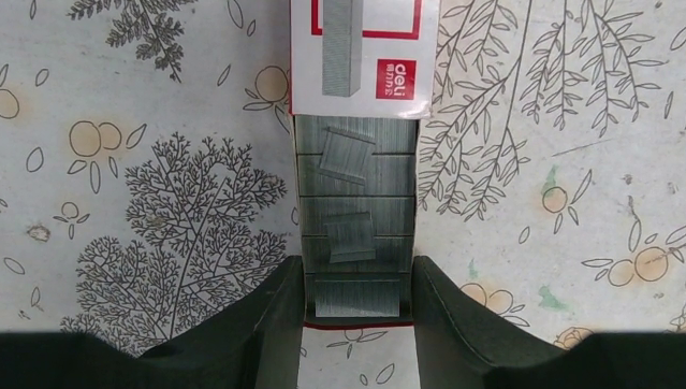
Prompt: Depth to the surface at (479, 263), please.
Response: About 5.9 inches.

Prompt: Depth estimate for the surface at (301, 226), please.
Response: About 5.4 inches.

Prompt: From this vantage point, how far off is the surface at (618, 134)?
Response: About 5.3 inches.

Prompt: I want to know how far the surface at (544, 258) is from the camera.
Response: About 5.8 inches.

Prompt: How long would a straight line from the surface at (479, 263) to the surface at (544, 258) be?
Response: About 0.9 inches.

